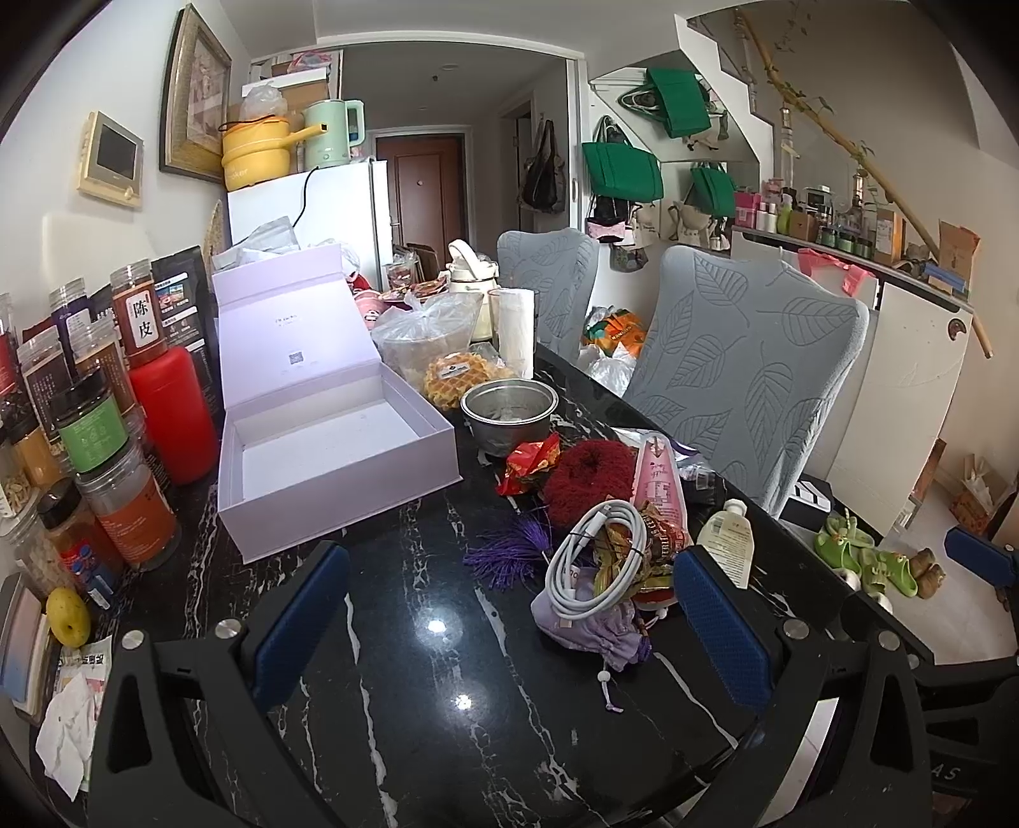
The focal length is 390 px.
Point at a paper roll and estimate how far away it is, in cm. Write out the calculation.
Pixel: (516, 332)
Edges: (495, 333), (534, 333)
Size in the image = 534 - 495 = 39 px
Real size: about 5.5 cm
Depth = focal length * real size / size in the image = 390 * 5.5 / 39 = 55.0 cm
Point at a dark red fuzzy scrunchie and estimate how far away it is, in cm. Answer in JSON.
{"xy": [588, 480], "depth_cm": 30.4}
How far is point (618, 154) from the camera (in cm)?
159.4
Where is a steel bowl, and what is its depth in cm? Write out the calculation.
Pixel: (509, 407)
Edges: (470, 430), (557, 394)
Size in the image = sqrt((557 - 470)^2 + (430 - 394)^2) = 94 px
Real size: about 9.7 cm
Depth = focal length * real size / size in the image = 390 * 9.7 / 94 = 40.2 cm
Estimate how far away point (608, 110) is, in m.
1.586
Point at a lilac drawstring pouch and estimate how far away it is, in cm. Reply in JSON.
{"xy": [595, 627], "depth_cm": 19.9}
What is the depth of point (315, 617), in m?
0.082
